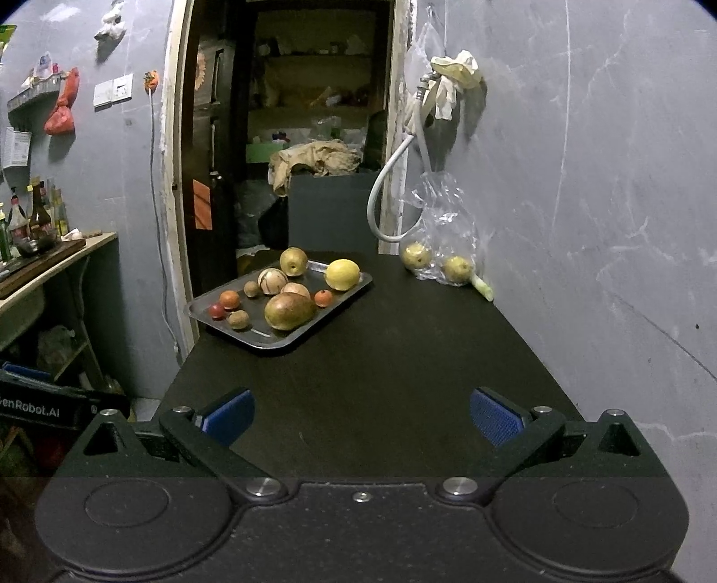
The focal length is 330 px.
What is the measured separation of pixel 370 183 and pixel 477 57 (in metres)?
0.81

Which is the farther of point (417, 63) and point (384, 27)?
point (384, 27)

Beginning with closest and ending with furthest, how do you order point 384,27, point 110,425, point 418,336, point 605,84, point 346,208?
1. point 110,425
2. point 605,84
3. point 418,336
4. point 346,208
5. point 384,27

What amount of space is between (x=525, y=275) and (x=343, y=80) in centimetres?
201.4

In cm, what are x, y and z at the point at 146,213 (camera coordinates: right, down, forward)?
(-72.4, -32.1, 92.2)

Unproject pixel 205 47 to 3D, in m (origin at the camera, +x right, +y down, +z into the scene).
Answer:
(-0.858, -1.434, 1.261)

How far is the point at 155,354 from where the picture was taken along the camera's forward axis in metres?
1.16

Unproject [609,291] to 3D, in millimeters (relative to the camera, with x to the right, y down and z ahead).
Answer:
(274, -19, 298)

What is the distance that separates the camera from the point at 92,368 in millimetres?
1005

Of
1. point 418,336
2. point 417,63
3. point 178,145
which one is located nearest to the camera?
point 418,336

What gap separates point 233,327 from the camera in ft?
1.46

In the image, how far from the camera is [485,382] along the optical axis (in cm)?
38.4

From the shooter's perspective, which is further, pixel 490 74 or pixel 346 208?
pixel 346 208

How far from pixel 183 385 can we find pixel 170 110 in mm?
940

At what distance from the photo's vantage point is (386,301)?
1.871 ft

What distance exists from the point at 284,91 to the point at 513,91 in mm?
1893

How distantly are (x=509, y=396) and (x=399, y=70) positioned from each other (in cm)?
94.2

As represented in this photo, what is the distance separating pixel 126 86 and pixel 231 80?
81.7 cm

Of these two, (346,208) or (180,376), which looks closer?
(180,376)

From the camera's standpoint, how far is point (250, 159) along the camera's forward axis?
1918 millimetres

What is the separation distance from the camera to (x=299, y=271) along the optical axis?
2.025 ft

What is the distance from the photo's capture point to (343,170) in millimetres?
1601

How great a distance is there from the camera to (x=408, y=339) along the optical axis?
0.46 metres
